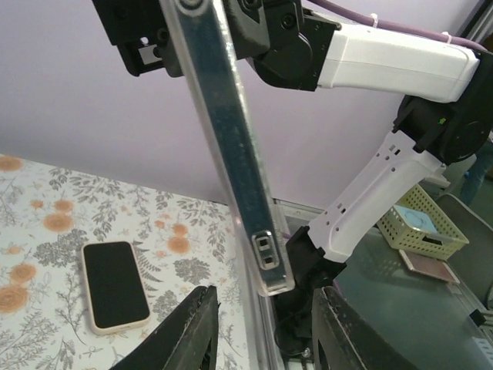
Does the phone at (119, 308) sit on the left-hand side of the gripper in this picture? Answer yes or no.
Yes
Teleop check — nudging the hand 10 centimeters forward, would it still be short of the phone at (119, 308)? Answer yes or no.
Yes
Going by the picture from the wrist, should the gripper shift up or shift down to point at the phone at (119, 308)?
down
